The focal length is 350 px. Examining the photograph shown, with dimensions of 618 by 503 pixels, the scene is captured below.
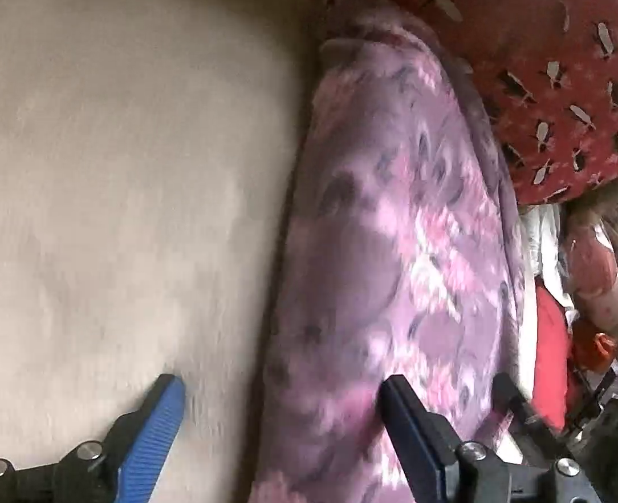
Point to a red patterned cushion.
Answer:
(556, 58)

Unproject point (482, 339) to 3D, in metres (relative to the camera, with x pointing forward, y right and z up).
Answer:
(0.190, 0.106, -0.050)

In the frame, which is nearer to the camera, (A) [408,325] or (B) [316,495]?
(B) [316,495]

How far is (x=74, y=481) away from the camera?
0.176 ft

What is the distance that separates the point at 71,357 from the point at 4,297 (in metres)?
0.031

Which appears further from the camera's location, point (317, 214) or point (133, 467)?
point (317, 214)

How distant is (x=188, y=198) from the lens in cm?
12.5

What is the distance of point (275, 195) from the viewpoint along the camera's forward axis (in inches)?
6.00

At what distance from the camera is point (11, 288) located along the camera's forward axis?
80 mm

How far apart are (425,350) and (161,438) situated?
11.1 cm

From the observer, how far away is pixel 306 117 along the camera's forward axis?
0.587ft

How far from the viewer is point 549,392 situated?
50.3 cm

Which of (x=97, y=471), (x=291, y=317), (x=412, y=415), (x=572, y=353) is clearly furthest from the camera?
(x=572, y=353)

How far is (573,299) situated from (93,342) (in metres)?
0.843

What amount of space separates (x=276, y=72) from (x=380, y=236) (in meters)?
0.108

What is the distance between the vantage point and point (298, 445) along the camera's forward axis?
0.357ft

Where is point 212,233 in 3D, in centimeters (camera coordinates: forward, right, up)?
(13.0, -3.6, 0.7)

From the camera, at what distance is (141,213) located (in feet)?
0.368
